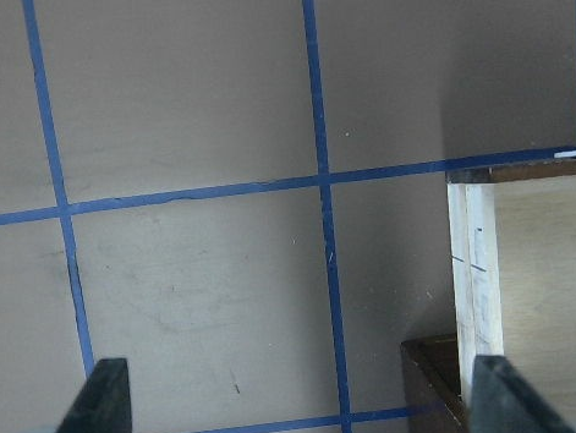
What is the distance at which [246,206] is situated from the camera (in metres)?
0.521

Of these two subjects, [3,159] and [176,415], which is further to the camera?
[176,415]

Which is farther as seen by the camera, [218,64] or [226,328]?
[226,328]

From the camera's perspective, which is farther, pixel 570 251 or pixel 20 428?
pixel 20 428

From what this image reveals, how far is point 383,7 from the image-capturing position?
50.5 centimetres

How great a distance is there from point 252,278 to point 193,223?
7.5 centimetres

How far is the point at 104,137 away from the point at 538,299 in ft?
1.239

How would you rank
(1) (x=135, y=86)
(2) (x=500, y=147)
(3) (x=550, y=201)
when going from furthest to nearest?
(2) (x=500, y=147)
(1) (x=135, y=86)
(3) (x=550, y=201)

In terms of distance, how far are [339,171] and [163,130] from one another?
0.163 m

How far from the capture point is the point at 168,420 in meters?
0.545

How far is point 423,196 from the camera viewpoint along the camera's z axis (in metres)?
0.532

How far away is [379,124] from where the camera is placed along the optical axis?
1.705ft

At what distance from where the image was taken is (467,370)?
1.376 ft

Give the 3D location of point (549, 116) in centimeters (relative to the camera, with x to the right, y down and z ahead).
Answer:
(23.6, -9.0, 53.1)

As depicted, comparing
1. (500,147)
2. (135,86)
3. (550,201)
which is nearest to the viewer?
(550,201)

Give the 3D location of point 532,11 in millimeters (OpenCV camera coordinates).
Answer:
(215, -180, 516)

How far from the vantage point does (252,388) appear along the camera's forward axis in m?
0.546

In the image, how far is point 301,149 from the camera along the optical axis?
1.698ft

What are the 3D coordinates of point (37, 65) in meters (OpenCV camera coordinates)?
(-0.219, -0.132, 0.490)

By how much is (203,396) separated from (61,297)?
0.164m

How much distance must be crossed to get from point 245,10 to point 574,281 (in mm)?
341

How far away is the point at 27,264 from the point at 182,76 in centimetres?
22.3

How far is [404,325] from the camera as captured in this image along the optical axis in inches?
21.58
